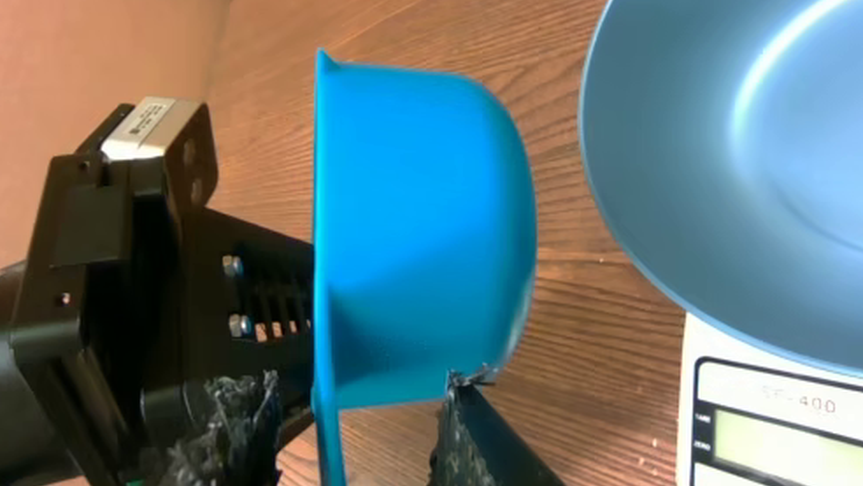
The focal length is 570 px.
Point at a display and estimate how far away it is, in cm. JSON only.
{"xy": [839, 467], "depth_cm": 18.8}
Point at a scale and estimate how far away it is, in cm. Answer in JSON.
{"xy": [800, 435], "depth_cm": 19.7}
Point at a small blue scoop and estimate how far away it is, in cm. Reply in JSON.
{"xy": [427, 220], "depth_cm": 10.8}
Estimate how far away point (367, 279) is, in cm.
10.5
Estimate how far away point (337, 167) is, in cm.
10.8
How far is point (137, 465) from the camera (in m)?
0.133
